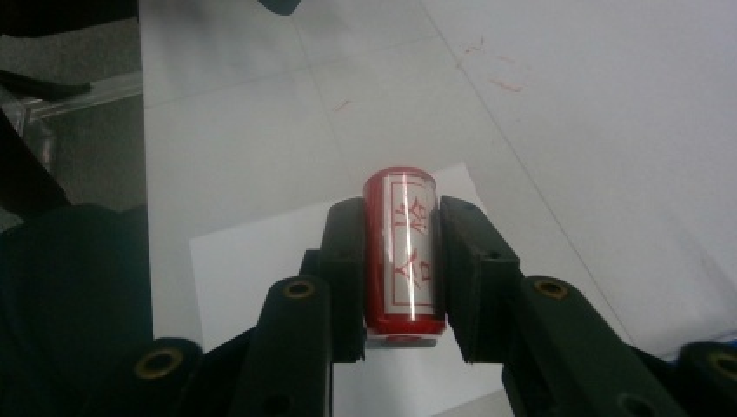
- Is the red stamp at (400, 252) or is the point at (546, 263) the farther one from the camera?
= point at (546, 263)
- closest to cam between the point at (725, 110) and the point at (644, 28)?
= point at (725, 110)
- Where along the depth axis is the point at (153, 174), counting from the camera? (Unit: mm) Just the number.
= 208
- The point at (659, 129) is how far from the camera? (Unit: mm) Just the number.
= 215
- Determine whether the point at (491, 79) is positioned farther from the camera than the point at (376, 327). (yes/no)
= Yes.
